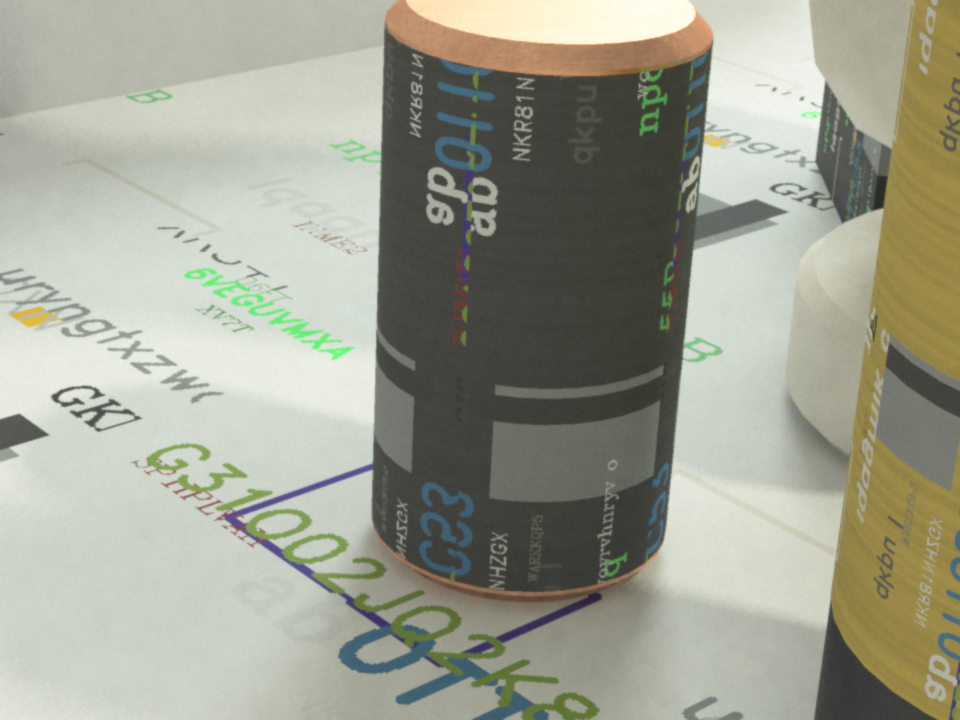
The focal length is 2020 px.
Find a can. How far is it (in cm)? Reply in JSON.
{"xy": [533, 286], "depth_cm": 39.5}
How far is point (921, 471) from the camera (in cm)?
31.8
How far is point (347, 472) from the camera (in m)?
0.479
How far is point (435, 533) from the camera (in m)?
0.425
